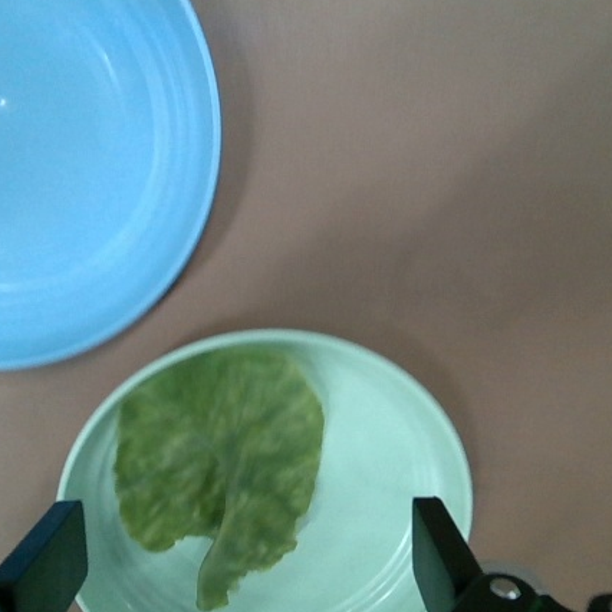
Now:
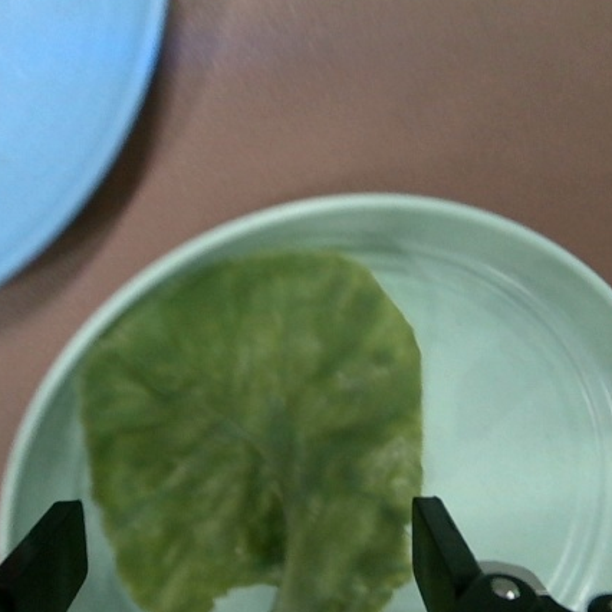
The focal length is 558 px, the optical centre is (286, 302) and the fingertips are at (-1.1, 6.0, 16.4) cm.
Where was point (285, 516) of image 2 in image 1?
[226, 499]
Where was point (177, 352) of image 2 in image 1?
[179, 396]
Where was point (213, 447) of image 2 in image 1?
[190, 451]
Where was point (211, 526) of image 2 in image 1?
[181, 497]
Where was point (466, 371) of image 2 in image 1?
[351, 429]
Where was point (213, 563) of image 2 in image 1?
[178, 519]
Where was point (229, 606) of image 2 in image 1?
[182, 546]
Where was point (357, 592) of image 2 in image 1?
[260, 551]
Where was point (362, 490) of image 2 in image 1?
[275, 492]
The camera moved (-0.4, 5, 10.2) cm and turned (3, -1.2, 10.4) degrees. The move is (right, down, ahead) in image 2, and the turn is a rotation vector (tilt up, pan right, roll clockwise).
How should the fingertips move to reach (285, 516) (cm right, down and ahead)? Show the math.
Same point in image 1: (226, 499)
Lens distortion: small
Corrected for the turn = (226, 499) rotated by (-3, 1.2, -10.4) degrees = (277, 539)
Disparity in y = 539 - 516 = 23 px
Pixels from centre = 539 - 302 = 237 px
Depth = (focal length × move down - pixels from centre × move ahead) / disparity = (558 × 5 - 237 × 10.2) / 23 = (2790 - 2417.4) / 23 = 372.6 / 23 = 16.2 cm
Right of the camera = (x - centre x) × depth / focal length = (285 - 286) × 16.2 / 558 = 0.0 cm
Down from the camera = (y - centre y) × depth / focal length = (516 - 302) × 16.2 / 558 = 6.2 cm
Offset = (right, down, depth) - fingertips = (0.0, 6.2, 16.2) - (-1.1, 6.0, 16.4) = (1.1, 0.2, -0.2) cm
Between the fingers? yes
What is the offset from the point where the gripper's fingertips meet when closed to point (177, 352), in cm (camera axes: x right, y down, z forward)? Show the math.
Same point in image 1: (179, 396)
Lens distortion: small
Corrected for the turn = (179, 396) rotated by (-3, 1.2, -10.4) degrees = (211, 443)
Disparity in y = 443 - 352 = 91 px
Pixels from centre = 443 - 302 = 141 px
Depth = (focal length × move down - pixels from centre × move ahead) / disparity = (558 × 5 - 141 × 10.2) / 91 = (2790 - 1438.2) / 91 = 1351.8 / 91 = 14.9 cm
Right of the camera = (x - centre x) × depth / focal length = (177 - 286) × 14.9 / 558 = -2.9 cm
Down from the camera = (y - centre y) × depth / focal length = (352 - 302) × 14.9 / 558 = 1.3 cm
Offset = (right, down, depth) - fingertips = (-2.9, 1.3, 14.9) - (-1.1, 6.0, 16.4) = (-1.8, -4.7, -1.5) cm
Between the fingers? no
